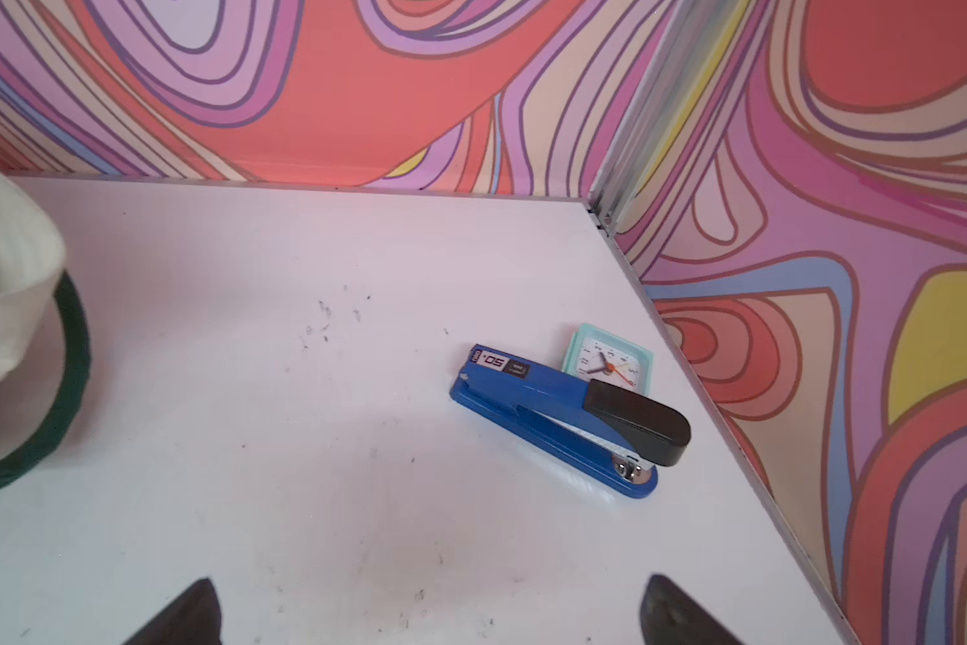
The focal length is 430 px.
<question>distance from camera to the blue stapler at (559, 411)? A rough figure will do.</question>
<answer>283 mm</answer>
<question>Going 100 mm along the direction the fingers point: short of the small clock at (613, 359) still?</question>
<answer>Yes</answer>
<question>What direction, left or right, puts the gripper in line with the small clock at (613, 359)?</question>
<answer>Right</answer>
<question>The blue stapler at (559, 411), relative to the gripper: left side or right side?</question>
<answer>Right</answer>
